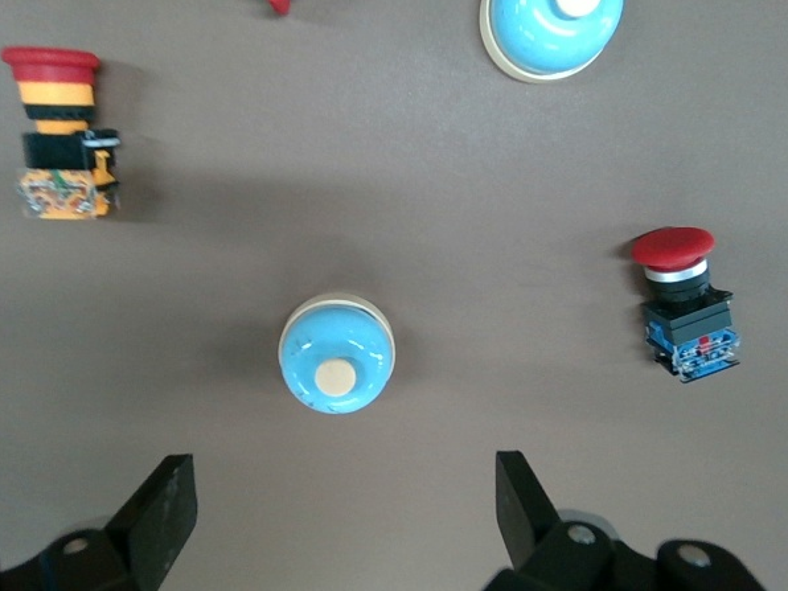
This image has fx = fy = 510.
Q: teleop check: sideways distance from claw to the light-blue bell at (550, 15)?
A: Right 8.6 cm.
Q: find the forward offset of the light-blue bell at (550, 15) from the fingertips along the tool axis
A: 7.6 cm.
